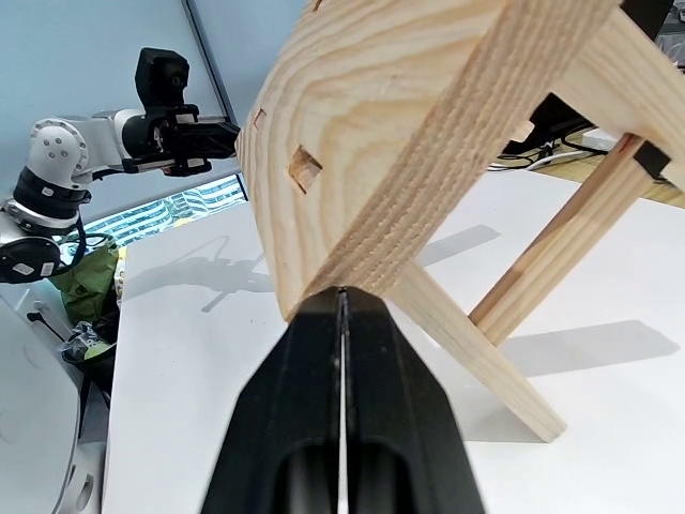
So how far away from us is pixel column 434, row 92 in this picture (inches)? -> Close to 3.4 inches.
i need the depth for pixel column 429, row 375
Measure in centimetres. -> Close to 6.6 centimetres.
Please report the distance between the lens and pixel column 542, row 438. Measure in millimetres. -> Depth: 222 millimetres.
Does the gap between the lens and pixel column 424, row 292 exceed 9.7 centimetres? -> yes
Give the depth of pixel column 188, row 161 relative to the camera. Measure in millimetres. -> Estimated at 313 millimetres.
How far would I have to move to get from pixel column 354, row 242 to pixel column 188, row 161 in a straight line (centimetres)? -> About 28.1 centimetres.
